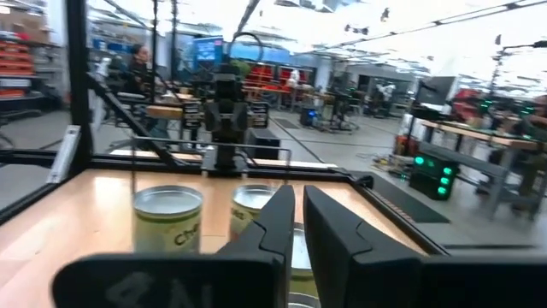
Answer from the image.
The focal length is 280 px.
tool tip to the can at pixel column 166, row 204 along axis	0.15 meters.
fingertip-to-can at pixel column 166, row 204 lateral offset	Left by 0.12 meters.
